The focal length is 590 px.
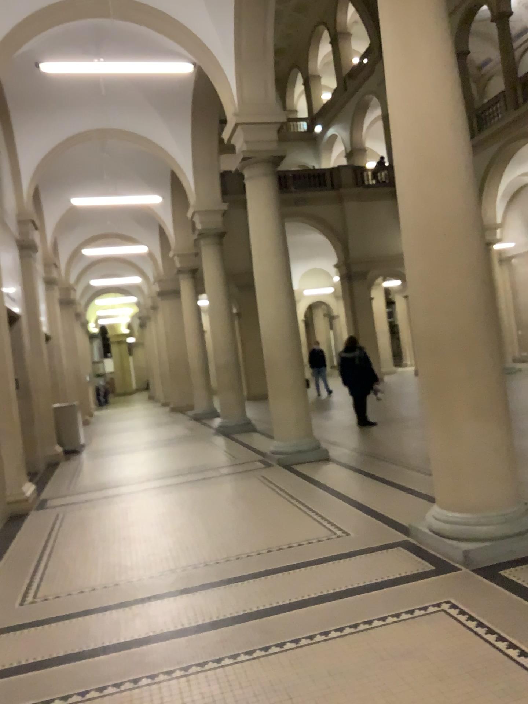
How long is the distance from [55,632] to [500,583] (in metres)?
2.54

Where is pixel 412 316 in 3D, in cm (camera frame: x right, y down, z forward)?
(100, -19, 394)

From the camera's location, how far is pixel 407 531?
4367 millimetres

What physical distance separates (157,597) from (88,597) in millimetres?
493

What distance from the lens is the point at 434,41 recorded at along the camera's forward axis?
13.0ft

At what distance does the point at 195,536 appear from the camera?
4863mm

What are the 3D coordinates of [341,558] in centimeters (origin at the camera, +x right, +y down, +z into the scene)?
(53, 145, 398)

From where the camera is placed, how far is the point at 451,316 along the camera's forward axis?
3.89m

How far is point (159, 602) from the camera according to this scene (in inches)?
142

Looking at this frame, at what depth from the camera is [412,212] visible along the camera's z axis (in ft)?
13.0

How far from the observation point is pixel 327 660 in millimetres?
2744

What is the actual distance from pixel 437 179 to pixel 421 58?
83 centimetres

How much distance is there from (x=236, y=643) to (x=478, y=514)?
71.3 inches

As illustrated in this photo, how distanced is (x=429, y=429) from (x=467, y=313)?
2.67ft

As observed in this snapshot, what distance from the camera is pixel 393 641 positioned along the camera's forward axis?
111 inches

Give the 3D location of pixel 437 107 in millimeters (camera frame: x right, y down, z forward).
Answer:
(1156, -1570, 3893)

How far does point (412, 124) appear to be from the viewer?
3926 mm

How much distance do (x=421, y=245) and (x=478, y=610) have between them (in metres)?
2.22
